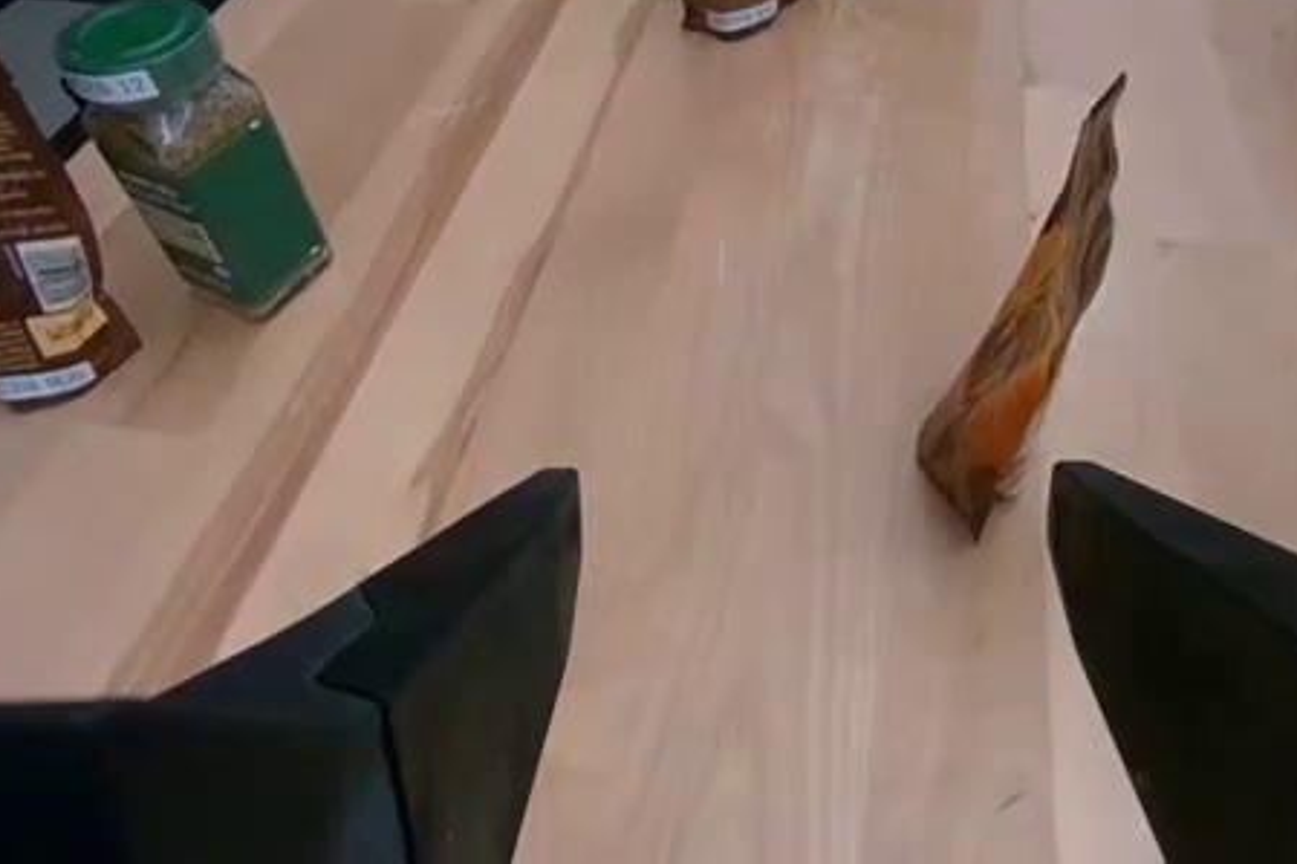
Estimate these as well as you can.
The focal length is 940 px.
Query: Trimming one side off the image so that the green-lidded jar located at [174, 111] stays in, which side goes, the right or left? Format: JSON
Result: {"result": "right"}
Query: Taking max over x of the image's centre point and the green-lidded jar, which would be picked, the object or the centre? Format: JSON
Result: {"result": "the centre"}
